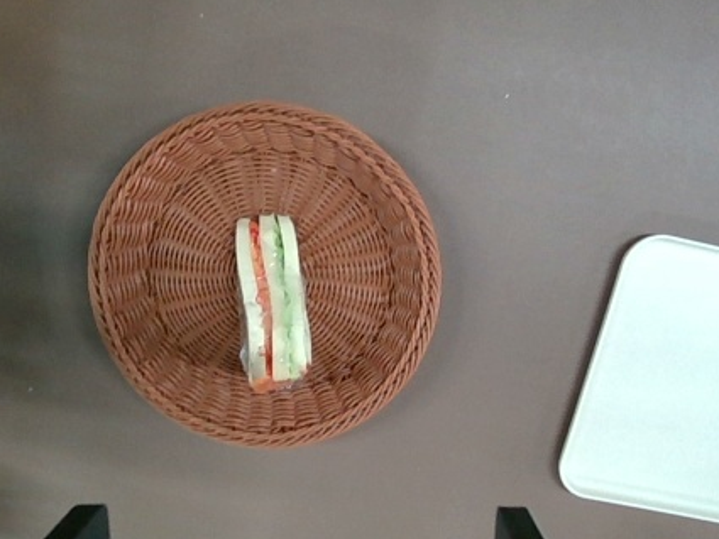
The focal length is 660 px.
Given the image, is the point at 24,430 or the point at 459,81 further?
the point at 24,430

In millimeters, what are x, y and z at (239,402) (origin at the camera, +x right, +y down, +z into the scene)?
(-109, 121, 588)

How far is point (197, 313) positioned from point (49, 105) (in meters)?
0.219

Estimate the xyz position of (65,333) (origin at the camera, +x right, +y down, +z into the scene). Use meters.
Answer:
(-0.276, 0.061, 0.610)

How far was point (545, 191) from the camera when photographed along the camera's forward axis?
590mm

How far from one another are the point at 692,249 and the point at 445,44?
0.288 m

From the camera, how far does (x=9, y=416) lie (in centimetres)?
62.4

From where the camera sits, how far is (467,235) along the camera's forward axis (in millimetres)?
596

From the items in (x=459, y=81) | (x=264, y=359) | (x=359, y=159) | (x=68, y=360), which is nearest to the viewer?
(x=264, y=359)

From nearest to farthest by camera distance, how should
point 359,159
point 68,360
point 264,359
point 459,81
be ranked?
point 264,359
point 359,159
point 459,81
point 68,360

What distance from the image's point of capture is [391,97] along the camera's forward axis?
575mm

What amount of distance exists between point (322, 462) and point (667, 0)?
515mm

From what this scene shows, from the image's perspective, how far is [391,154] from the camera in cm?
58.4

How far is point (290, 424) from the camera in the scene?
0.575 metres

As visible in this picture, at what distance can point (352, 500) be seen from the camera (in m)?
0.643

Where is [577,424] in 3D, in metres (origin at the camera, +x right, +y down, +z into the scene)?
(0.210, 0.150, 0.624)

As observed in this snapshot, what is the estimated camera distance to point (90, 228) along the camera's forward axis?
1.944 feet

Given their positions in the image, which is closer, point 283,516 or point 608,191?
point 608,191

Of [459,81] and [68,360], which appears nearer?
[459,81]

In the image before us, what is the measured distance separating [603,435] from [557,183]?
0.247 meters

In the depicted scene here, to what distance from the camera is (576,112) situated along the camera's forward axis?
0.578 metres

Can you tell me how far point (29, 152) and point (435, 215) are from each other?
363 mm

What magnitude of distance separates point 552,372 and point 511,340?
52 mm
